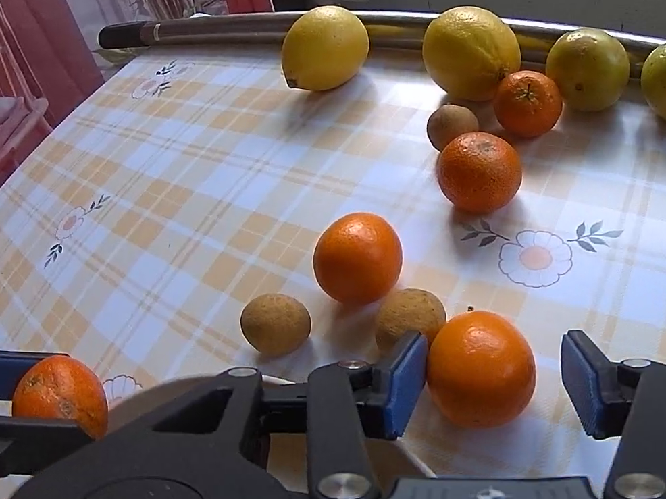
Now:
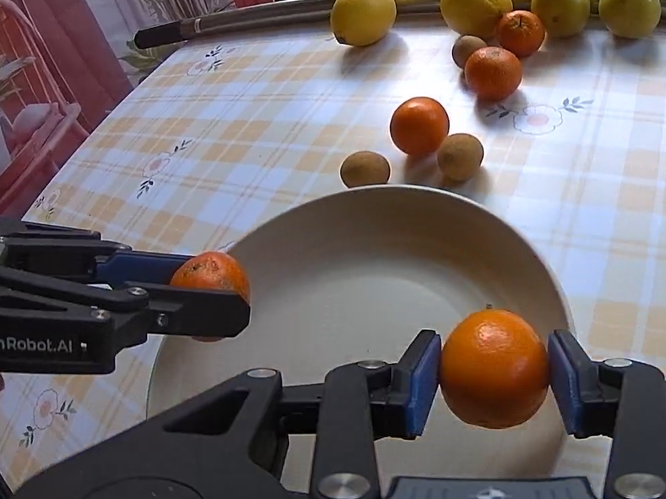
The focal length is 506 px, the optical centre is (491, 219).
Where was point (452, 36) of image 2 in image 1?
[436, 92]
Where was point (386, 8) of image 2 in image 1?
[354, 42]
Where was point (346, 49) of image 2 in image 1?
[301, 94]
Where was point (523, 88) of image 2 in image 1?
[523, 194]
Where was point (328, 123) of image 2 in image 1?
[255, 212]
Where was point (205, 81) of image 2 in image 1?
[145, 110]
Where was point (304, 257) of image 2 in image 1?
hidden
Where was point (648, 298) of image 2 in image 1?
out of view
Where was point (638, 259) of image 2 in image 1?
out of view
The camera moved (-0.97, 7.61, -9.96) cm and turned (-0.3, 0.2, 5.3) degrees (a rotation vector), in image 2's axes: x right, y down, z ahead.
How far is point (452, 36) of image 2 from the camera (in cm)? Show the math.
Same point in image 1: (436, 92)
Lens distortion: too large to triangulate
Depth by eye ≈ 40.8 cm
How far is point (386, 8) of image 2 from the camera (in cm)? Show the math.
Same point in image 1: (354, 42)
Lens distortion: too large to triangulate
Depth by eye ≈ 40.4 cm
